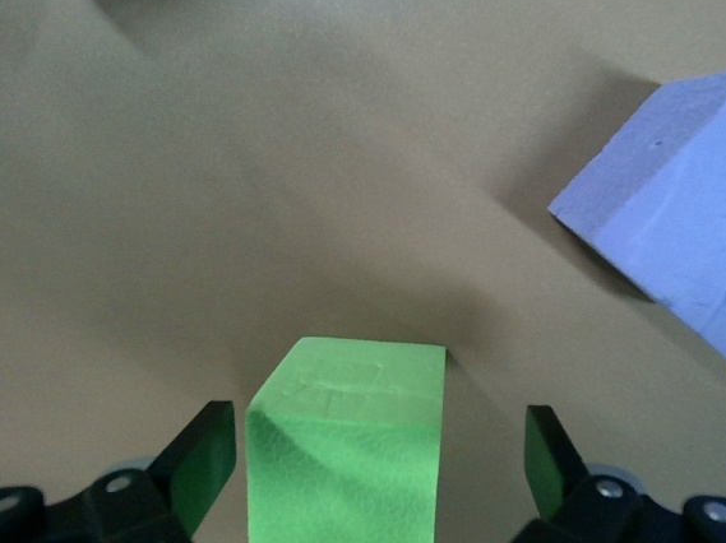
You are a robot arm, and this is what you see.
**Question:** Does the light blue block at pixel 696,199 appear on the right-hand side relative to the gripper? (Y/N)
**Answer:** Y

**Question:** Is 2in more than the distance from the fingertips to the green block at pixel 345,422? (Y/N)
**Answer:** Y

